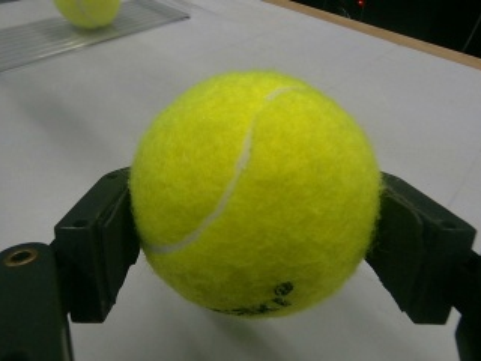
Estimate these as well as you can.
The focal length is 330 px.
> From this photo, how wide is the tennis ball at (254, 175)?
5.3 cm
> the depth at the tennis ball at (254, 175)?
5.5 cm
